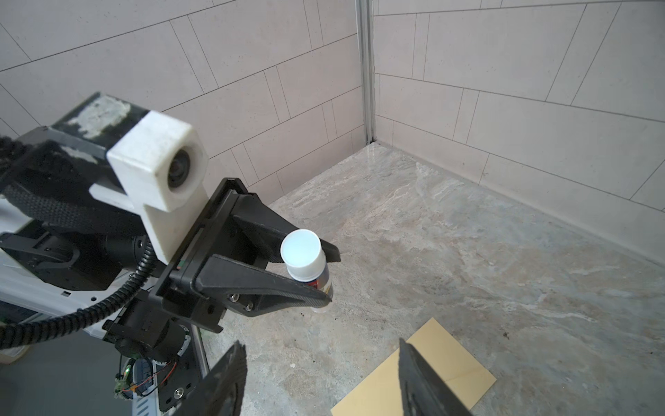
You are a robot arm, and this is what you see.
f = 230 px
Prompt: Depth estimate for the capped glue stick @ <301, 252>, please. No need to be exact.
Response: Roughly 13 cm.

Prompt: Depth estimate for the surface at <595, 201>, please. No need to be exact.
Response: Roughly 45 cm.

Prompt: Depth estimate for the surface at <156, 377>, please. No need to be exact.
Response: Roughly 42 cm.

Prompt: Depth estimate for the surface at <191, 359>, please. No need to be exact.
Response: Roughly 43 cm.

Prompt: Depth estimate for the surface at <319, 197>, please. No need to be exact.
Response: Roughly 69 cm.

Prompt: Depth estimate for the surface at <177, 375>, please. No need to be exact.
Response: Roughly 42 cm.

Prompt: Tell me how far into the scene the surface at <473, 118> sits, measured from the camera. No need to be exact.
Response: Roughly 56 cm.

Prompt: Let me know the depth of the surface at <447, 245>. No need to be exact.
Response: Roughly 50 cm.

